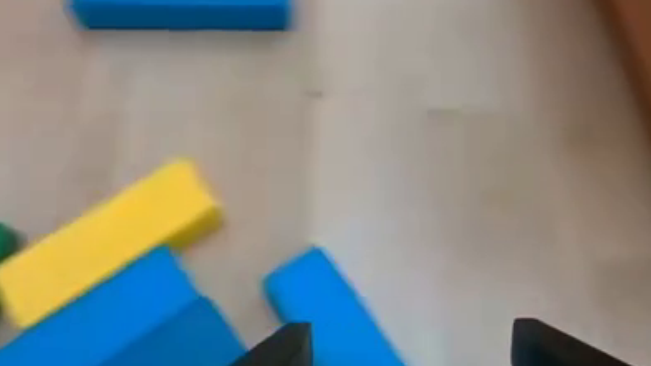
1. A mislabeled point sits on the yellow bar near (105, 237) although it was supposed to mark the blue block near (355, 360). Is the mistake an offset to the right or left?
Left
2. Looking at this photo, which side of the yellow bar near (105, 237) holds the blue block near (355, 360), left or right?
Right
